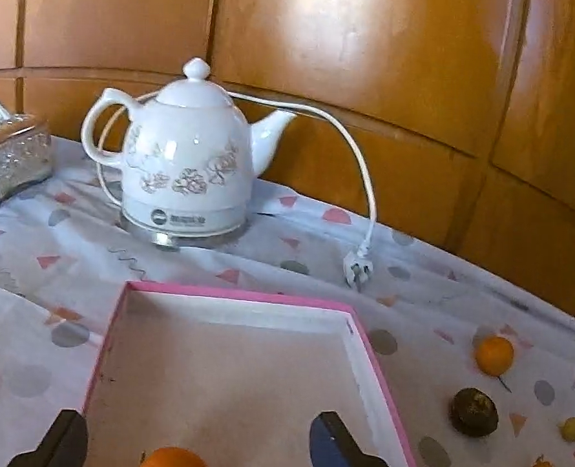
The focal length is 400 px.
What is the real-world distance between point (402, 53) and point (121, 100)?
339 millimetres

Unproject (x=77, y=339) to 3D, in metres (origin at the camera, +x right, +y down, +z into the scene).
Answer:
(-0.151, 0.075, 0.252)

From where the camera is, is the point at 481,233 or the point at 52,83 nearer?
the point at 481,233

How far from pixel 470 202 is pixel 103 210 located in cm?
47.4

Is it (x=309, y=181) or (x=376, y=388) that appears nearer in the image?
(x=376, y=388)

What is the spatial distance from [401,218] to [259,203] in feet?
0.63

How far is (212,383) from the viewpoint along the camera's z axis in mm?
246

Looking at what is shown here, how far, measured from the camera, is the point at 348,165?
1.712ft

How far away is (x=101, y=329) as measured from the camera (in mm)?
269

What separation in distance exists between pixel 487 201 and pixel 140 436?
19.53 inches

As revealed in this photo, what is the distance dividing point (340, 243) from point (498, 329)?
0.23 meters

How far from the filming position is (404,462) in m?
0.20

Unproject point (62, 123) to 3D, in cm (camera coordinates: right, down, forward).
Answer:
(-37.3, -20.9, 59.2)

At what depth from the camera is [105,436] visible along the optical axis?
0.607 feet

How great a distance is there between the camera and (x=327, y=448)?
0.318ft

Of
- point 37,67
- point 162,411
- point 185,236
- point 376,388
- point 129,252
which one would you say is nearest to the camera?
point 162,411

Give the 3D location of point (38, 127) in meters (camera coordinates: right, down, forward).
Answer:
(-0.331, -0.164, 0.461)

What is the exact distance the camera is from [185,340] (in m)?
0.28

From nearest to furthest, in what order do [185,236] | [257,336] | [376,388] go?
[376,388]
[257,336]
[185,236]

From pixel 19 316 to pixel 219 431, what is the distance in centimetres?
18.5

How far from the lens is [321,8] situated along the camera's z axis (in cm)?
45.2

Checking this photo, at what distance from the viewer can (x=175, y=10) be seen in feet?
1.60

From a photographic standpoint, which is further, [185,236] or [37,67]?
[37,67]
